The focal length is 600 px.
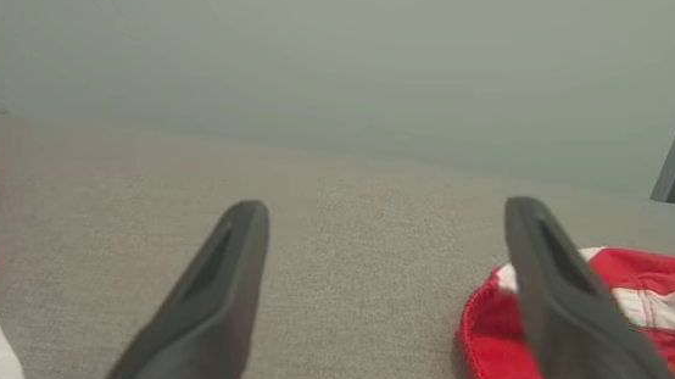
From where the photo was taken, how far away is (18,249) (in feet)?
1.089

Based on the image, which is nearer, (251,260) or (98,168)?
(251,260)

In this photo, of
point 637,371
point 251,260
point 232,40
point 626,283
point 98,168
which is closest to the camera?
point 637,371

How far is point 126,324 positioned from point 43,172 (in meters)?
0.173

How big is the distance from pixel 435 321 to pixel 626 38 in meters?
0.588

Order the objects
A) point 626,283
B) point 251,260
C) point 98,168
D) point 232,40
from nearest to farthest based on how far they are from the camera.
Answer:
point 251,260, point 626,283, point 98,168, point 232,40

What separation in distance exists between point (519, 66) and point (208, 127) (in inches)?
16.21

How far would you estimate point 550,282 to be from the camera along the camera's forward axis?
8.1 cm

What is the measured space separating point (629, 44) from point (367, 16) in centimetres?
34.2

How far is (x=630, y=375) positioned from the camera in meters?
0.066

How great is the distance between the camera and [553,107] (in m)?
0.778

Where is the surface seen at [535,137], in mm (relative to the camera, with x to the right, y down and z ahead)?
(271, -71, 795)

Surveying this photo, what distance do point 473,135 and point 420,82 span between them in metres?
0.105

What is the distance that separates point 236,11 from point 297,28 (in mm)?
75

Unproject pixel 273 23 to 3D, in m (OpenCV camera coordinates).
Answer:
(-0.077, -0.204, 0.741)

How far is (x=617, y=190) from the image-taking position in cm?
83.0

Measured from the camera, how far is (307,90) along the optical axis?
777 mm

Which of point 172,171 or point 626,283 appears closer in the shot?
point 626,283

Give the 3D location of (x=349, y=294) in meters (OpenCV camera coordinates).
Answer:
(0.007, 0.058, 0.331)

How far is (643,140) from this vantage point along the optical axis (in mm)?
795

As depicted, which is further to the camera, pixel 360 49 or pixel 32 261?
pixel 360 49

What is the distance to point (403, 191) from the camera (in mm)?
462

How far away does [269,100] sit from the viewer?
784mm
